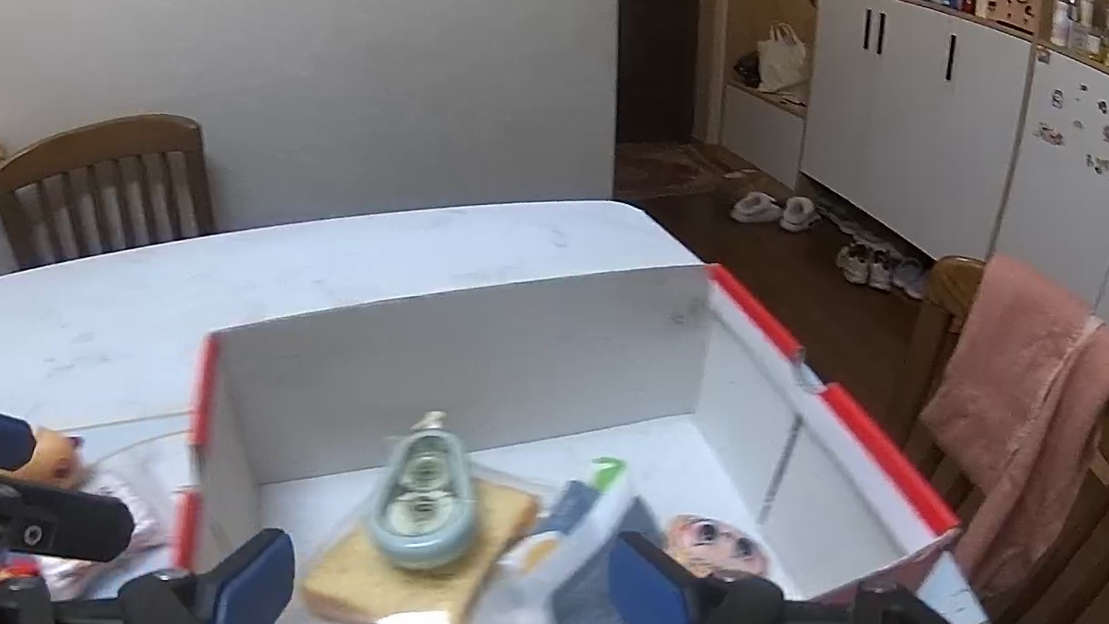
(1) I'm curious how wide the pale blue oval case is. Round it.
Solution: Roughly 5 centimetres.
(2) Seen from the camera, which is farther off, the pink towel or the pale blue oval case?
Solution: The pink towel.
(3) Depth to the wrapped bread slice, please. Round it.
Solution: Roughly 30 centimetres.
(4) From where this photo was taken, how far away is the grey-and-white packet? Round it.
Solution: Roughly 26 centimetres.
